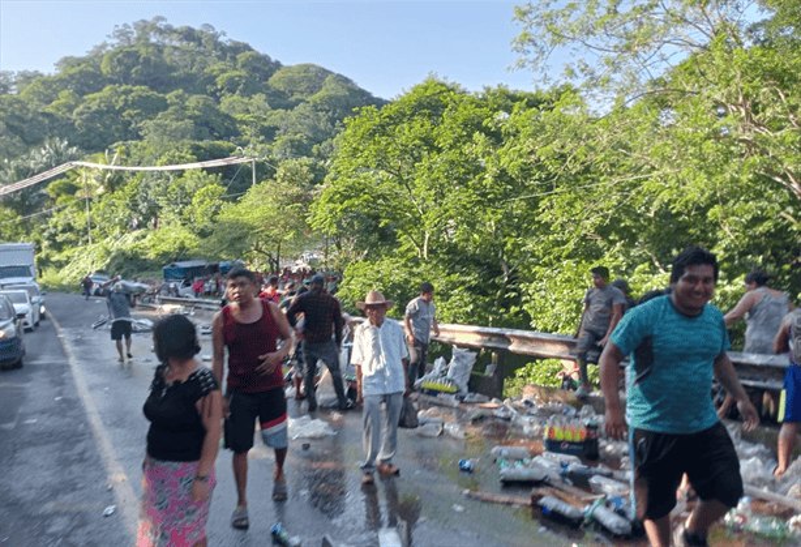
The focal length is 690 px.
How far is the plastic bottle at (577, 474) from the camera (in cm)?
573.8
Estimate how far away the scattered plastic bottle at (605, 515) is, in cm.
461.3
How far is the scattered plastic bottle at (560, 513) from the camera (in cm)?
485.2
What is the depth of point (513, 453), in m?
6.55
